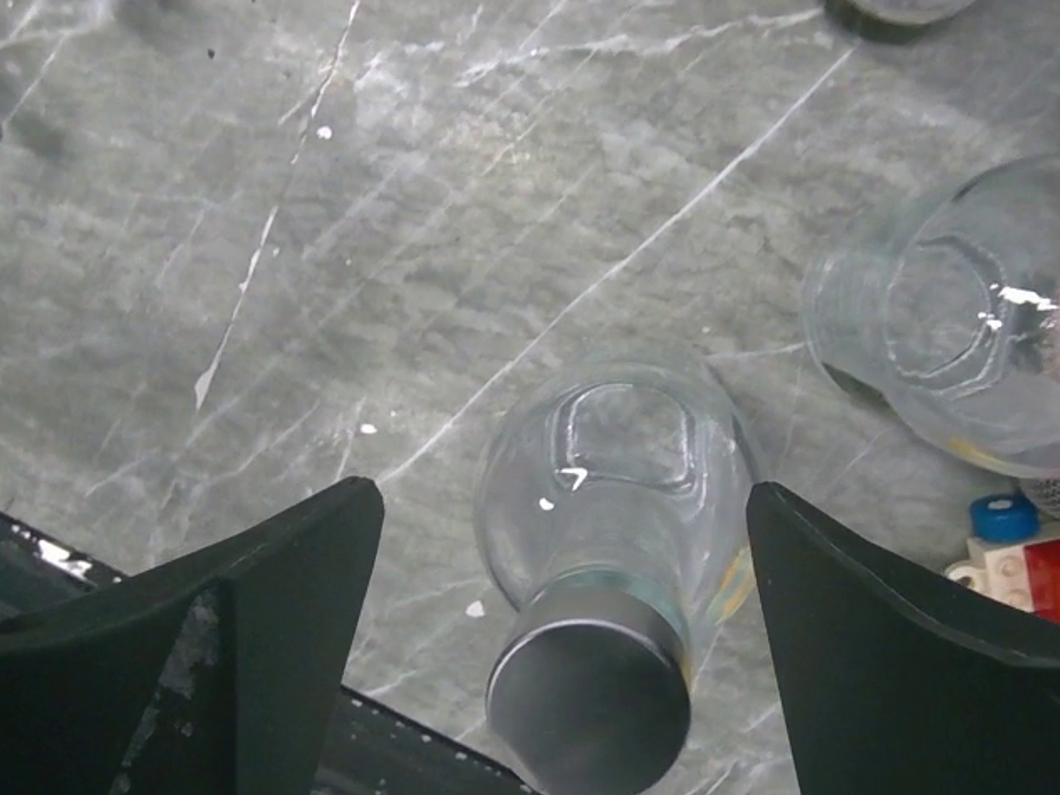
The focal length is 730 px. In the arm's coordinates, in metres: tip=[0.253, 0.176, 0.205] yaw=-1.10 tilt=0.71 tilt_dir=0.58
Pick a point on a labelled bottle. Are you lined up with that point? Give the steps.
Labelled bottle: pixel (1045, 302)
Where the gripper would land, going straight down: (586, 435)
Error right in the image: about 0.118 m
Error up in the image: about 0.036 m
Image right, in the arm's axes = (cos(yaw), sin(yaw)) = (cos(-1.10), sin(-1.10)) = (0.454, -0.891)
Image up, in the arm's axes = (-sin(yaw), cos(yaw)) = (0.891, 0.454)
Move = error right * image right + error up * image up = 0.118 * (0.454, -0.891) + 0.036 * (0.891, 0.454) = (0.086, -0.089) m
Target = tip + move = (0.253, 0.176) + (0.086, -0.089) = (0.339, 0.087) m
Distance to move = sqrt(0.086^2 + (-0.089)^2) = 0.124 m
Lined up (within 0.02 m)? 0.124 >= 0.02, so no
